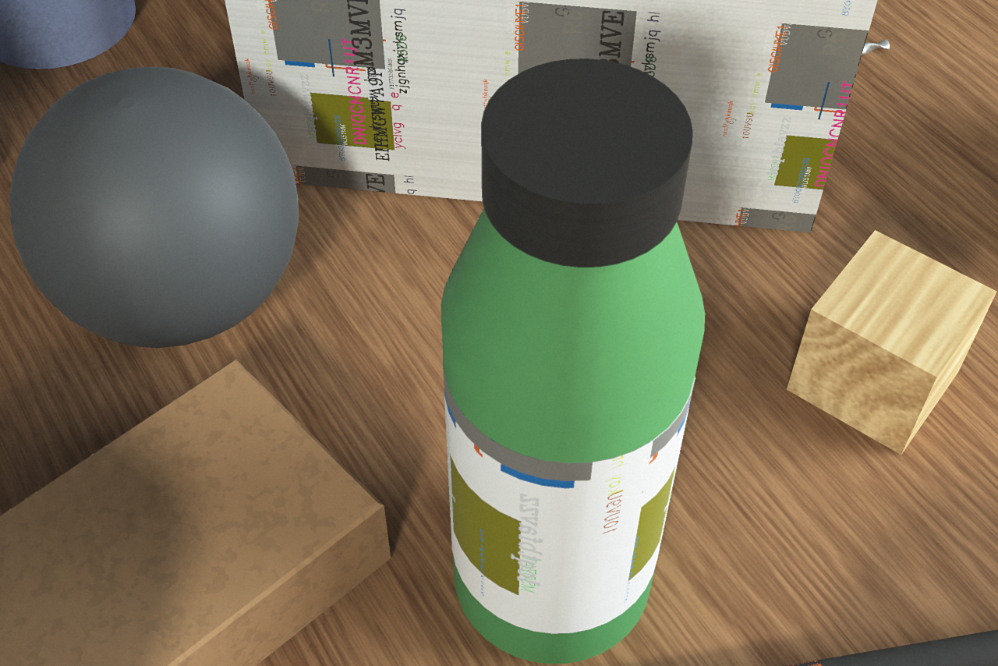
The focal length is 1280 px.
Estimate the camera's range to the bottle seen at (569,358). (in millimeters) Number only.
194
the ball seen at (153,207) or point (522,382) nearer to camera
point (522,382)
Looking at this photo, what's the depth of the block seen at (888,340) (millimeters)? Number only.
287
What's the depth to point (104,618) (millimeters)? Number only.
251
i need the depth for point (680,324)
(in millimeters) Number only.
200
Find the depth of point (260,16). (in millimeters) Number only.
314
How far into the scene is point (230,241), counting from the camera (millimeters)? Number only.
285
